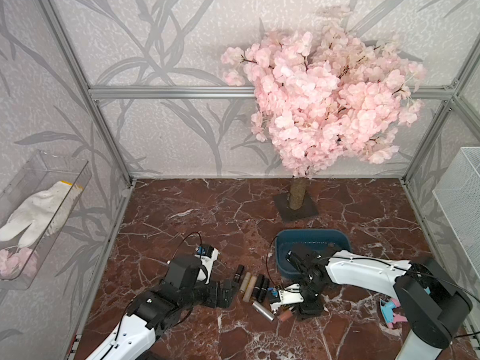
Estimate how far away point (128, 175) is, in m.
1.236
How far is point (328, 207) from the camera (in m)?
1.141
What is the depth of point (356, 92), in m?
0.689
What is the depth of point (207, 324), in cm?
85.8
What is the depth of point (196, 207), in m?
1.135
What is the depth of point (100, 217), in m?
1.079
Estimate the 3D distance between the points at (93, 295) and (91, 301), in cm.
2.7
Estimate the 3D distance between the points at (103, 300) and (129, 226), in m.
0.278
